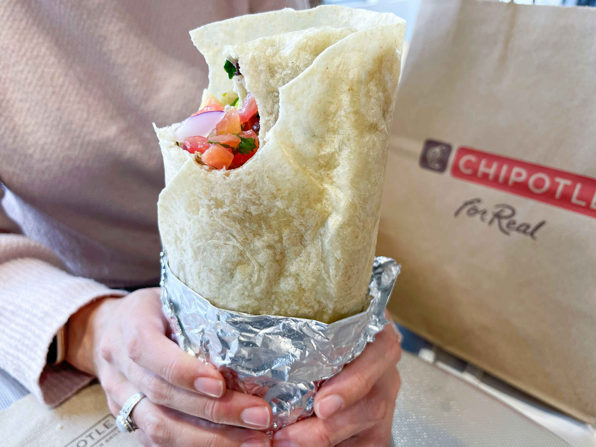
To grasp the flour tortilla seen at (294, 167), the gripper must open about 9.1 cm.
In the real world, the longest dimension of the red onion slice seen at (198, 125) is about 2.3 cm.
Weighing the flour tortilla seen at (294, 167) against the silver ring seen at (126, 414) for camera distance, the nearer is the flour tortilla.
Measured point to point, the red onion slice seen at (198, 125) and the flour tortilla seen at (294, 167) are 5.2 cm apart.
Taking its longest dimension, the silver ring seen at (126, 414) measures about 2.1 cm.
